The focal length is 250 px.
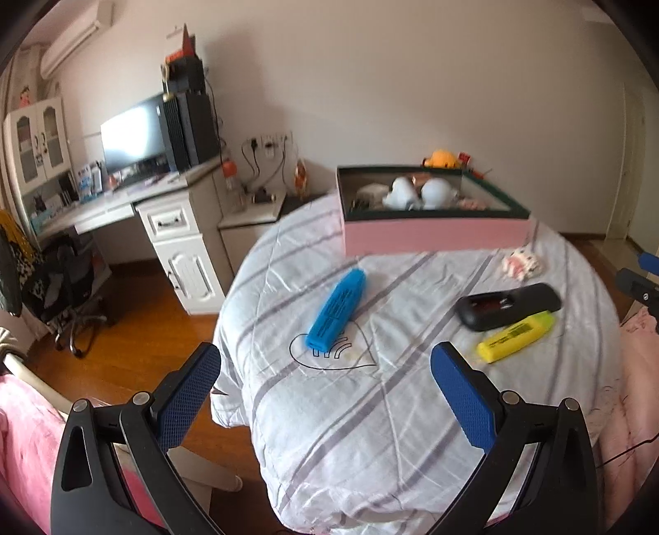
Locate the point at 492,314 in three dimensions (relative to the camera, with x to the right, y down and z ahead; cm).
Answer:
(15.8, 4.1, 19.6)

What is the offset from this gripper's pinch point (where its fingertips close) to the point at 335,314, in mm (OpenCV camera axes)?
(10, 3, 88)

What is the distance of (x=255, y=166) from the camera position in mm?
1309

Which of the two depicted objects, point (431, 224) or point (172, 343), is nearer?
point (431, 224)

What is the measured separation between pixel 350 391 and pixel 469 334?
0.118 meters

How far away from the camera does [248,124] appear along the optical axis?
1174 millimetres

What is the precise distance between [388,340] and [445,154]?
1.274 meters

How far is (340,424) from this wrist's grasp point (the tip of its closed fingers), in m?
0.072

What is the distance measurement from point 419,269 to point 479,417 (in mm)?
230

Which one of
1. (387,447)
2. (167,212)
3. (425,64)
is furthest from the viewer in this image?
(425,64)

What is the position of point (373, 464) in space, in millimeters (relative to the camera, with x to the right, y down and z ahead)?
(32, 122, 123)

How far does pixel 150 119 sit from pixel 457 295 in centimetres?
154.3

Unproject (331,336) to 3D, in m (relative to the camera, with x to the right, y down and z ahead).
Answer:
(0.006, 0.054, 0.202)

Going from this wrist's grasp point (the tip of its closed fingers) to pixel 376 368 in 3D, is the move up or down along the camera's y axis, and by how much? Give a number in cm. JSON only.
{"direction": "down", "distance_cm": 4.0}

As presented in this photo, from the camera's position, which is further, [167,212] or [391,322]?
[167,212]

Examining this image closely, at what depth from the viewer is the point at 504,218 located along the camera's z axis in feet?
0.906

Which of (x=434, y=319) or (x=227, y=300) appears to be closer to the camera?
(x=434, y=319)

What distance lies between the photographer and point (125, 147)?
3.319ft

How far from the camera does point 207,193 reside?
3.334 feet

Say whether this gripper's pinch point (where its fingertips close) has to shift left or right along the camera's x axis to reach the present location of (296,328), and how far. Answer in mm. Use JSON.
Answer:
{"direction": "left", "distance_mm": 24}

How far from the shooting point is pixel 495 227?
11.15 inches

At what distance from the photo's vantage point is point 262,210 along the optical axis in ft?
3.885

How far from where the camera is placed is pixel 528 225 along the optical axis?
10.96 inches

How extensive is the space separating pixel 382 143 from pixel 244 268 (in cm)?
125.6

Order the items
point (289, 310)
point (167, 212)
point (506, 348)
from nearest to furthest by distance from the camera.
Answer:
point (506, 348), point (289, 310), point (167, 212)

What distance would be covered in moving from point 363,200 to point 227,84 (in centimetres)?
122.2

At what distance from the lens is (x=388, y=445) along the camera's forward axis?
0.131 m
